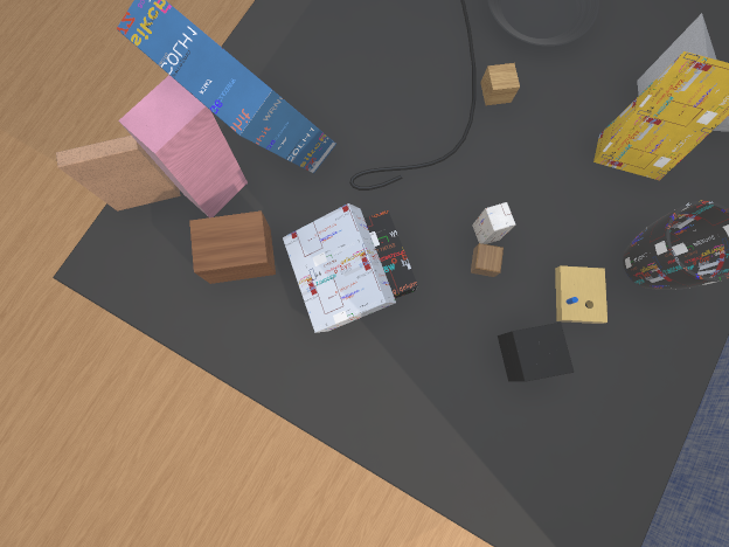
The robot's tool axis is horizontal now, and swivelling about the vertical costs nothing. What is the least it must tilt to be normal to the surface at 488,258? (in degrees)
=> About 90°
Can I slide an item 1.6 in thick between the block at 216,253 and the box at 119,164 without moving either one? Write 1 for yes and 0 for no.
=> 1
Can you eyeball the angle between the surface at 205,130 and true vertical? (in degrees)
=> About 0°
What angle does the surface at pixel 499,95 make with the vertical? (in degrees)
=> About 1°
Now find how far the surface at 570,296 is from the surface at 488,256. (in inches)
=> About 4.1 in
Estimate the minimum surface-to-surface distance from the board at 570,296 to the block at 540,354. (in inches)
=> About 0.8 in
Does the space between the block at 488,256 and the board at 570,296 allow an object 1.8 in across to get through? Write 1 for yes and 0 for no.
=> 1
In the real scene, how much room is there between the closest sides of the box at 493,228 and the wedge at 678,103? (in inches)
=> About 5.9 in
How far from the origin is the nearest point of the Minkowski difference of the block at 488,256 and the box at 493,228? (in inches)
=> About 0.2 in
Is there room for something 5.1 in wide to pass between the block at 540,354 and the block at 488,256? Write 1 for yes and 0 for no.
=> 0
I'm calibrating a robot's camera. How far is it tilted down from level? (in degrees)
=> About 77°
